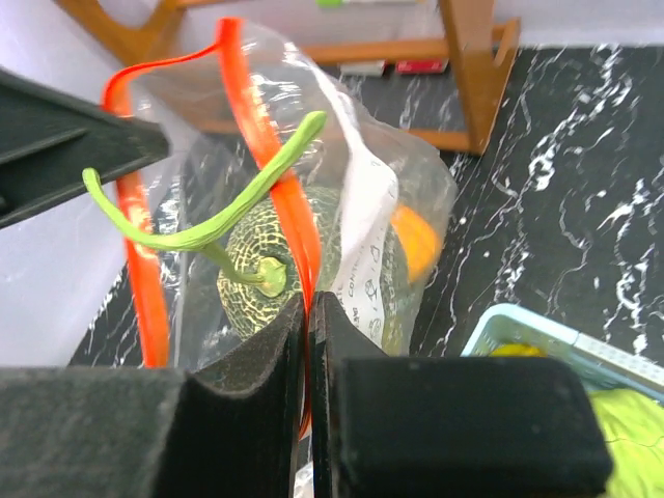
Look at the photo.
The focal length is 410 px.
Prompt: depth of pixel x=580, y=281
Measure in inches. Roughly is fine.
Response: 15 in

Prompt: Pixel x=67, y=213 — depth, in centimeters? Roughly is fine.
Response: 61 cm

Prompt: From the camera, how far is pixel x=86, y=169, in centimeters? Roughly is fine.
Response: 18 cm

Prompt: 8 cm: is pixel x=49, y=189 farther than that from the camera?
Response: yes

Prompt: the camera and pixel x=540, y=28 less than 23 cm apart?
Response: no

